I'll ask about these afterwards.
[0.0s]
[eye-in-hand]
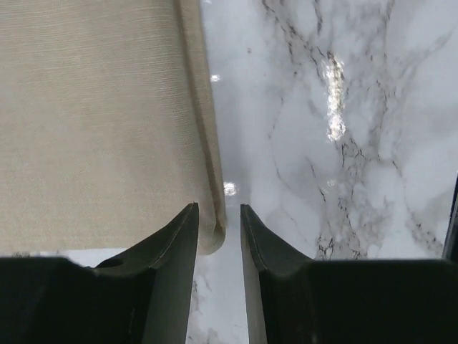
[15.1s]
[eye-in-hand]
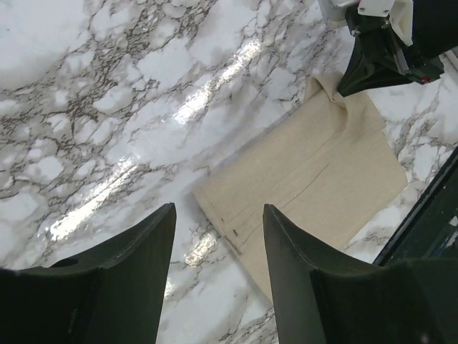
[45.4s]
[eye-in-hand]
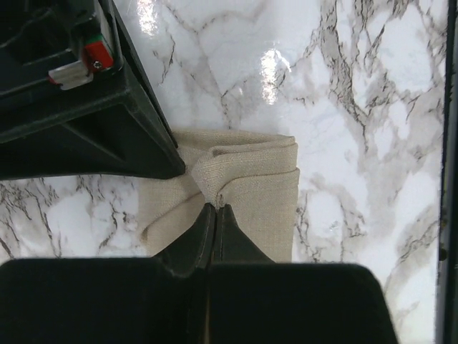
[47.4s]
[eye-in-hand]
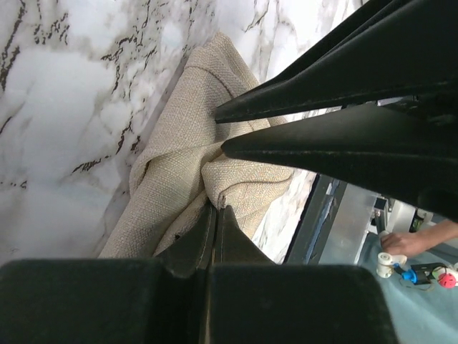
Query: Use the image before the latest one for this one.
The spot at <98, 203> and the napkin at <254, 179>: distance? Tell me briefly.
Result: Measured in 3D, the distance from the spot at <98, 203> to the napkin at <254, 179> is 0.101m.
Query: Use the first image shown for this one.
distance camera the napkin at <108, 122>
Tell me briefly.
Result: Seen from the camera, the napkin at <108, 122> lies at a depth of 0.164m.
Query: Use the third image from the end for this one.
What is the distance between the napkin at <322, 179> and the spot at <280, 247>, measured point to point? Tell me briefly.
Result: As the crow flies, the napkin at <322, 179> to the spot at <280, 247> is 0.270m.
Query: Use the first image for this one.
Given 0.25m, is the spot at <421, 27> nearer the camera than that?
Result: Yes.
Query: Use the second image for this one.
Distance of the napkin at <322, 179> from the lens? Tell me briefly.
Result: The distance between the lens and the napkin at <322, 179> is 0.348m.
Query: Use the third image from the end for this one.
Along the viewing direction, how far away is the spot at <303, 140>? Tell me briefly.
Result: Measured from the camera, the spot at <303, 140> is 0.335m away.
